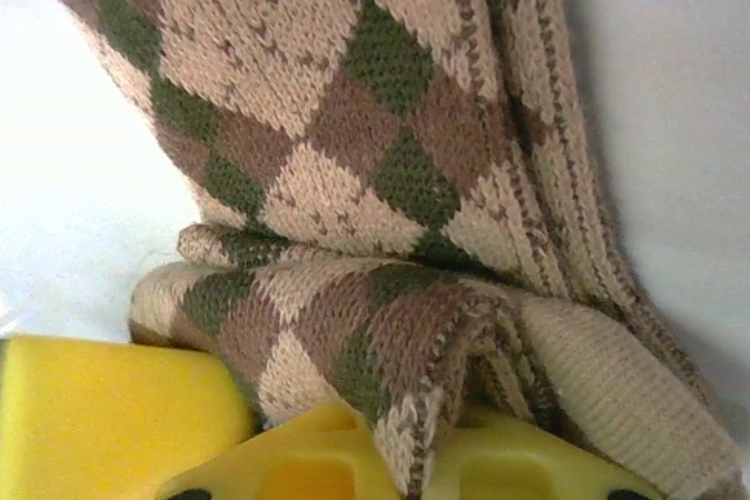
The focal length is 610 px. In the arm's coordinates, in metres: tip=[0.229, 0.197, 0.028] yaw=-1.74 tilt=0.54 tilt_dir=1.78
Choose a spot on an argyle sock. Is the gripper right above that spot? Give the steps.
Argyle sock: pixel (299, 39)
Where the gripper would land: (462, 341)
Error right in the image: about -0.022 m
Error up in the image: about 0.055 m
Image right, in the arm's axes = (cos(yaw), sin(yaw)) = (cos(-1.74), sin(-1.74)) = (-0.168, -0.986)
Image up, in the arm's axes = (-sin(yaw), cos(yaw)) = (0.986, -0.168)
Move = error right * image right + error up * image up = -0.022 * (-0.168, -0.986) + 0.055 * (0.986, -0.168) = (0.058, 0.012) m
New position = tip + move = (0.229, 0.197) + (0.058, 0.012) = (0.287, 0.209) m
Length of the move = sqrt(0.058^2 + 0.012^2) = 0.059 m
Lined up (within 0.02 m)? 0.059 >= 0.02, so no
